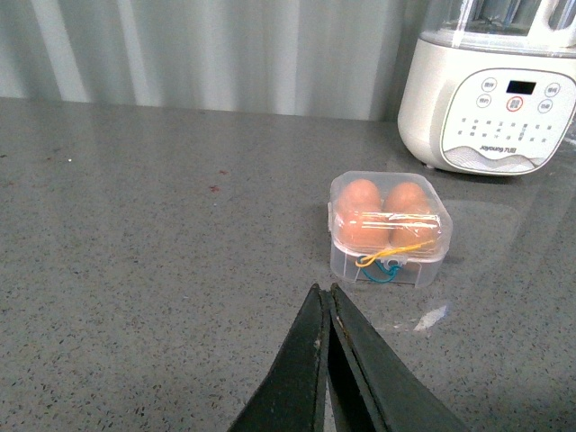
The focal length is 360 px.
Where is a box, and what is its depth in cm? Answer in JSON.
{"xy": [389, 220], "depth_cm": 29.4}
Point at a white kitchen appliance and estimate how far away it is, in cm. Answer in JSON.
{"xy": [489, 101], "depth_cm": 43.8}
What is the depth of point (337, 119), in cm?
73.8
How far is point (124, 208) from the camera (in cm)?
39.8
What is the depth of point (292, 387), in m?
0.063
